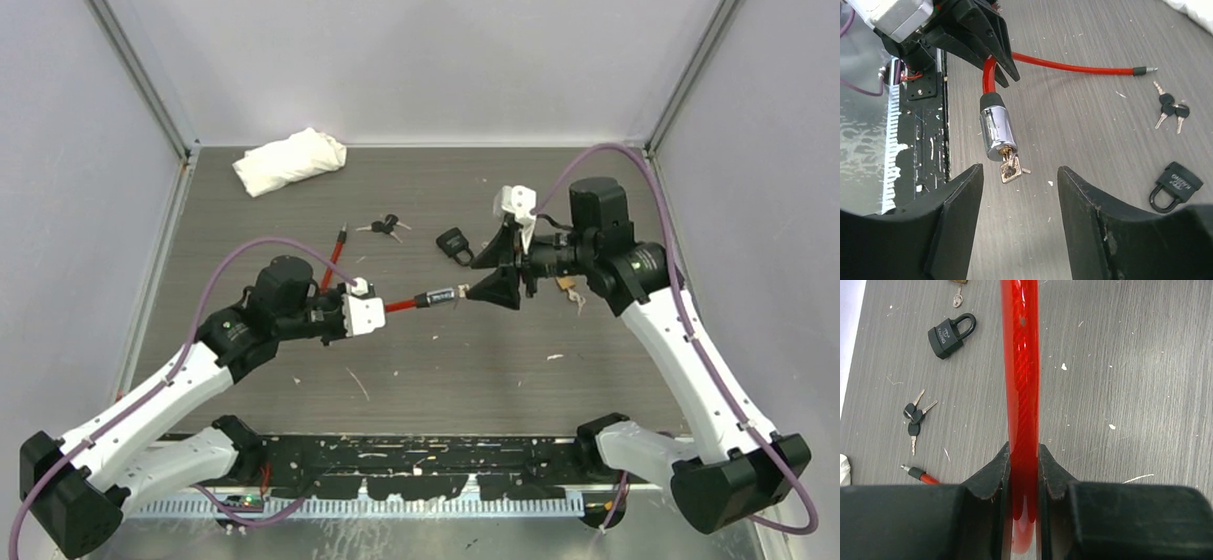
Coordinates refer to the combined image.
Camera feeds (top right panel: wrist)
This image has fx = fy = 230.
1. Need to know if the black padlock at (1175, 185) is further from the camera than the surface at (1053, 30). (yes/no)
no
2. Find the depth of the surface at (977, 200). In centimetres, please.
about 13.0 centimetres
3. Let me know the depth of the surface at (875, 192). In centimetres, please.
about 45.1 centimetres
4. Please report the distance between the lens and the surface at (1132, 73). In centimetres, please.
about 49.1 centimetres
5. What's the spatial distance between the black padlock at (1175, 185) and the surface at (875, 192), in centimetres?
about 55.5 centimetres
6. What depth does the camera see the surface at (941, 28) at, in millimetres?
about 219 millimetres
